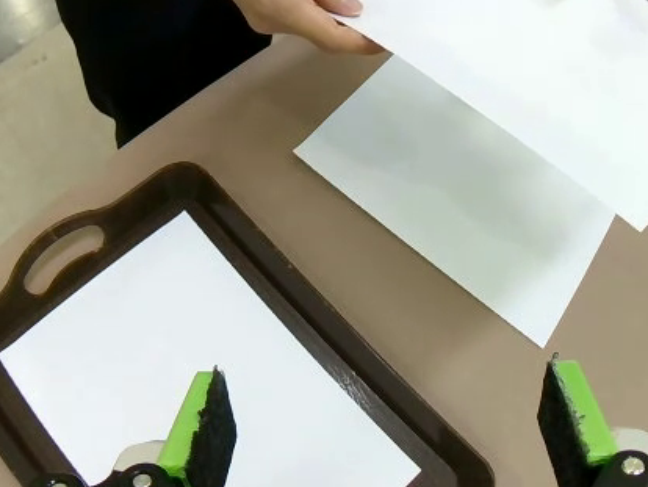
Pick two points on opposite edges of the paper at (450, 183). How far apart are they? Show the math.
Actual size ≈ 29.6 cm
Edge pixels: (344, 102), (579, 281)
Size in the image = √((579 - 344)² + (281 - 102)²) = 295 px
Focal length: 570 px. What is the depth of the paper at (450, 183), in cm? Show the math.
Depth = focal length × actual size / size in the image = 570 × 29.6 / 295 = 57.2 cm
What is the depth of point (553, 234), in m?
0.549
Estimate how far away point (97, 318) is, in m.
0.424
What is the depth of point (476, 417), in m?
0.460
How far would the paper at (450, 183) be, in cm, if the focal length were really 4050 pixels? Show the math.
Depth = focal length × actual size / size in the image = 4050 × 29.6 / 295 = 406.4 cm
